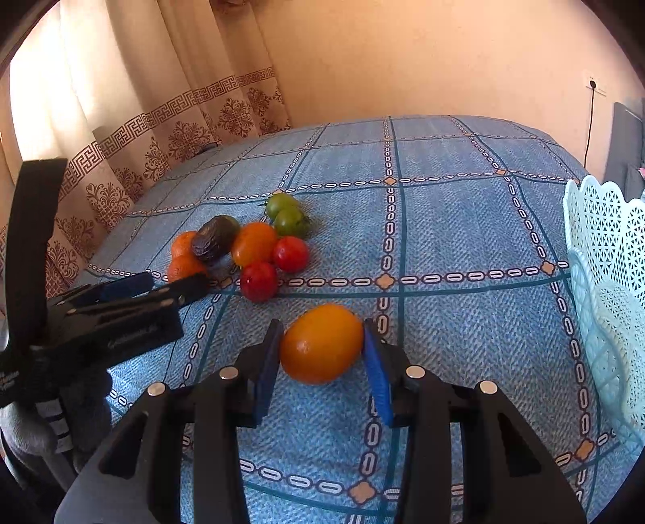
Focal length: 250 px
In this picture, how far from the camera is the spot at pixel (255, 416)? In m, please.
The camera is 0.064 meters from the spot at pixel (255, 416).
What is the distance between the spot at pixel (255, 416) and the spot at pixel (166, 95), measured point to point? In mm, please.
My estimate is 740 millimeters.
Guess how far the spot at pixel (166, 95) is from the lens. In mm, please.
450 millimeters, roughly.
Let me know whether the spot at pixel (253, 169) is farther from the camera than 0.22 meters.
Yes.
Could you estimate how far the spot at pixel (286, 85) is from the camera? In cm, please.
88.5 centimeters, roughly.
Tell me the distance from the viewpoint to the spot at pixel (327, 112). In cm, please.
Its depth is about 95.0 centimeters.
